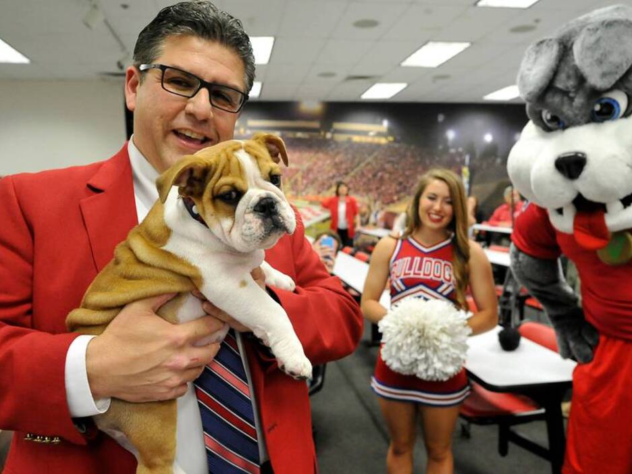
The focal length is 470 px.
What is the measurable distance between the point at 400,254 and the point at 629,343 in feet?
3.90

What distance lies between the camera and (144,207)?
1.18m

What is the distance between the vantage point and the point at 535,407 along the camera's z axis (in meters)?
2.27

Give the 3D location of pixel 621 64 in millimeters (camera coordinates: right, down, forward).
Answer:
(877, -495, 1291)

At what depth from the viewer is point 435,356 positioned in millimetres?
1952

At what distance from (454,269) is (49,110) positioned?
35.1ft

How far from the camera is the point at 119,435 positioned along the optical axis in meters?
0.98

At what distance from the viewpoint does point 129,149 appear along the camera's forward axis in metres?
1.19

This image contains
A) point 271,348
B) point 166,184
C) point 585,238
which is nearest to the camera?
point 166,184

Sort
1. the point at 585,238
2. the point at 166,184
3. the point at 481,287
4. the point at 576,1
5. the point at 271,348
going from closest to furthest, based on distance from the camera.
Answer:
1. the point at 166,184
2. the point at 271,348
3. the point at 585,238
4. the point at 481,287
5. the point at 576,1

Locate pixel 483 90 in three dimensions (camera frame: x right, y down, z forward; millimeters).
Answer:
(3921, -3437, 10734)

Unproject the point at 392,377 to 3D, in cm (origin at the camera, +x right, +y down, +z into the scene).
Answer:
(37, 67, 221)

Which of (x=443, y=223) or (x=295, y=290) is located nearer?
(x=295, y=290)

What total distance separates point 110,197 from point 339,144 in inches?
443

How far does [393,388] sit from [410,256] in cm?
67

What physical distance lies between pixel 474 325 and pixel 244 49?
5.70 feet

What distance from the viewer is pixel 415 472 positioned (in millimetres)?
2757

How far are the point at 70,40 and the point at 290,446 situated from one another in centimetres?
807

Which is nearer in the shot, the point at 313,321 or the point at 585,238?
the point at 313,321

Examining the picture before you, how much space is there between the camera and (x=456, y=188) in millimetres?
2396

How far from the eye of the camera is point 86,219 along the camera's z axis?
107 cm

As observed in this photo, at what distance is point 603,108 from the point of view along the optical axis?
137 centimetres

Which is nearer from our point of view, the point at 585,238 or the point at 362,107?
the point at 585,238
